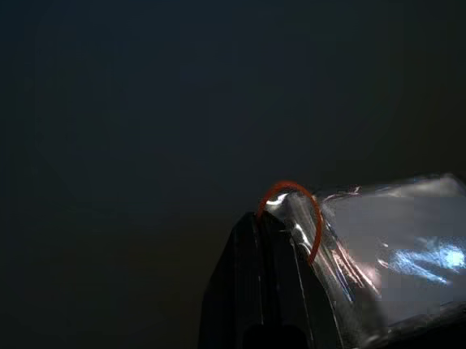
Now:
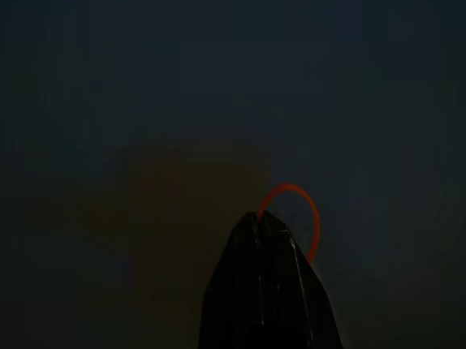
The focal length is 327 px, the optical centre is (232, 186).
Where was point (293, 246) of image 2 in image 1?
on the gripper
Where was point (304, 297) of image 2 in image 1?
on the gripper
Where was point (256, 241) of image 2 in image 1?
on the gripper
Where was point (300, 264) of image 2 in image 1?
on the gripper
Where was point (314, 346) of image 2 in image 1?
on the gripper
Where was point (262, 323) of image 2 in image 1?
on the gripper
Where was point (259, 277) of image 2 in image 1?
on the gripper
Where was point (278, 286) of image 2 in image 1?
on the gripper
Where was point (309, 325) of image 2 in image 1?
on the gripper
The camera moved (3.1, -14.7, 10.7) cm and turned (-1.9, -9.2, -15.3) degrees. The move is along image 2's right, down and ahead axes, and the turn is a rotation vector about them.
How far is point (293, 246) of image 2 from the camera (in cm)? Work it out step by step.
Same point in image 1: it moves with the camera, so can't triangulate
Depth by eye ~ 8.6 cm
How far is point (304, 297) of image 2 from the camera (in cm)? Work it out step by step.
Same point in image 1: it moves with the camera, so can't triangulate
Depth by eye ~ 7.1 cm
